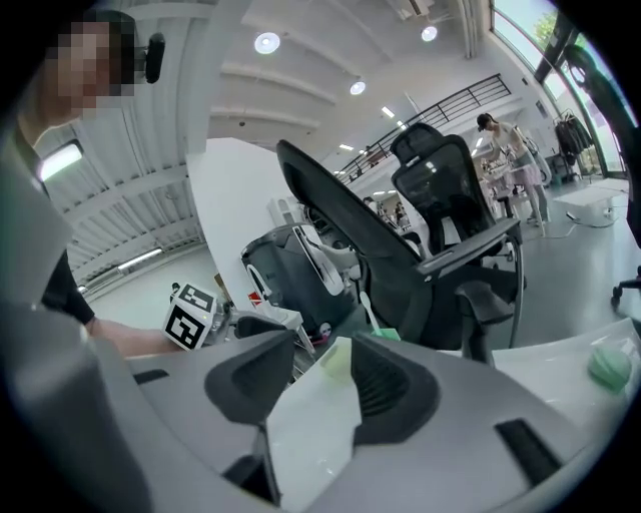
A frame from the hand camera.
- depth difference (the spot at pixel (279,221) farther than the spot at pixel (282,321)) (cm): 177
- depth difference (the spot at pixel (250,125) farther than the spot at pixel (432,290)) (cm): 388
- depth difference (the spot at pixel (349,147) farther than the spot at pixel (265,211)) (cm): 400
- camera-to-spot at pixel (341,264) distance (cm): 122
